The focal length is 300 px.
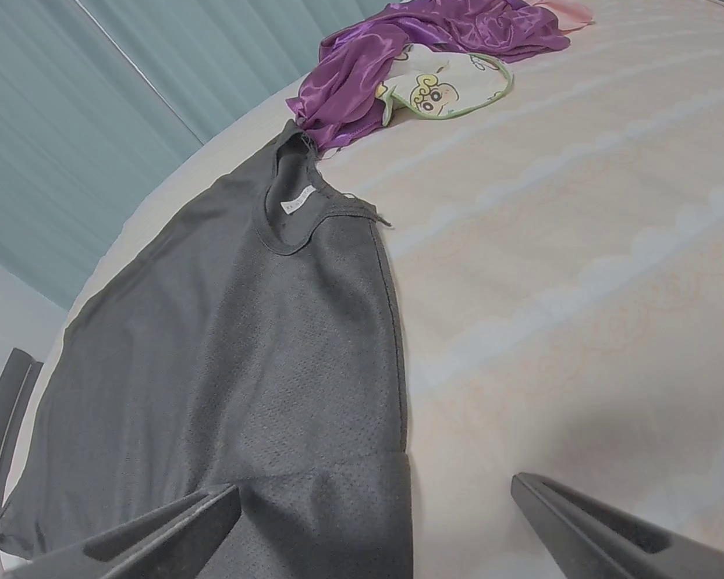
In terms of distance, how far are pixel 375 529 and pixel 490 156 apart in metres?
0.197

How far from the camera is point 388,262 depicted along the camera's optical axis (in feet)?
0.487

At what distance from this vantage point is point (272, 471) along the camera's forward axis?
93 millimetres

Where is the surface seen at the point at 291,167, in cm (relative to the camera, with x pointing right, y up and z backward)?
(-6.5, 11.4, -27.2)

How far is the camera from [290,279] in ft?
0.553

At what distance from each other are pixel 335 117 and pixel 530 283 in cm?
23.9

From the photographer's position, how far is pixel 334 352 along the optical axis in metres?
0.119

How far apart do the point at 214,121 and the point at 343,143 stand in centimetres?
146.6

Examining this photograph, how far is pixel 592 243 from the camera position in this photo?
0.103 metres

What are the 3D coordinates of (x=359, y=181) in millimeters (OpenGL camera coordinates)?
(-2, 80, -221)

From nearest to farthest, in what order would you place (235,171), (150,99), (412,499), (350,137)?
(412,499)
(350,137)
(235,171)
(150,99)

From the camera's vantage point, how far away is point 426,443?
85 millimetres

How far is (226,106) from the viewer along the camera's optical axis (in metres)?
1.318

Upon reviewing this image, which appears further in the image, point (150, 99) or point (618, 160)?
point (150, 99)

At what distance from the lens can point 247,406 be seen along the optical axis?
12.2cm

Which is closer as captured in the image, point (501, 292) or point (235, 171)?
point (501, 292)

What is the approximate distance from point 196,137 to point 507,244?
1723 mm

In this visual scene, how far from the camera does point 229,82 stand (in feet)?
4.087

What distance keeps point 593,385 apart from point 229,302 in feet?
0.616

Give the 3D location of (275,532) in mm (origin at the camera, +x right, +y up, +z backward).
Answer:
(-29, -79, -78)

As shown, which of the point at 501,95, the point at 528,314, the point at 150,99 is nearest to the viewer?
the point at 528,314

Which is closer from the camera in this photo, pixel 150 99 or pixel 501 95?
pixel 501 95
